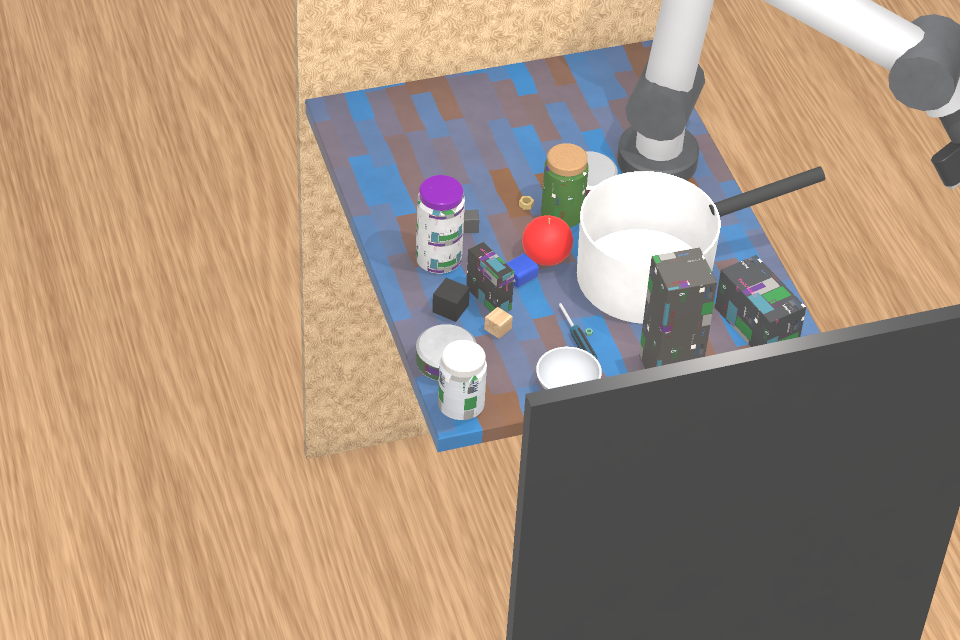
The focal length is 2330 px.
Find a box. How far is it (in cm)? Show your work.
Pixel: (758, 303)
Opposite edges: (734, 327), (782, 282)
Size in pixels = √((782 - 734)² + (327 - 282)²) = 66 px
Actual size ≈ 9.6 cm
Distance = focal length · actual size / size in pixels = 2330 · 9.6 / 66 = 338.9 cm
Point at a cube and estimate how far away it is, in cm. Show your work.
Pixel: (451, 299)
Opposite edges: (443, 316), (457, 282)
Size in pixels = √((457 - 443)² + (316 - 282)²) = 37 px
Actual size ≈ 5.3 cm
Distance = focal length · actual size / size in pixels = 2330 · 5.3 / 37 = 333.8 cm
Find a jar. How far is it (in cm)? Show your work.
Pixel: (462, 380)
Opposite edges: (460, 419), (464, 340)
Size in pixels = √((464 - 460)² + (419 - 340)²) = 79 px
Actual size ≈ 11.1 cm
Distance = focal length · actual size / size in pixels = 2330 · 11.1 / 79 = 327.4 cm
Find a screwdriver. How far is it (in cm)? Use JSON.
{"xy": [578, 335], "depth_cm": 329.1}
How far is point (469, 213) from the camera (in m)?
3.44
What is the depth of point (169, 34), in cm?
508.1
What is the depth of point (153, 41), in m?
5.06
